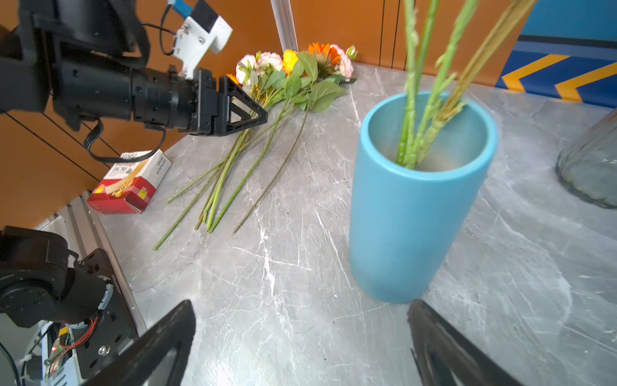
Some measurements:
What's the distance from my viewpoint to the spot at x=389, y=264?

~18.4 cm.

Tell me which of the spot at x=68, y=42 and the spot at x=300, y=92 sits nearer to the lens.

The spot at x=68, y=42.

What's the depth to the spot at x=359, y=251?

~21.3 cm.

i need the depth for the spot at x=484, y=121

~12.0 cm.

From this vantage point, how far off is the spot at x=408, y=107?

~14.2 cm.

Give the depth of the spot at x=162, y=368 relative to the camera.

~7.9 cm.

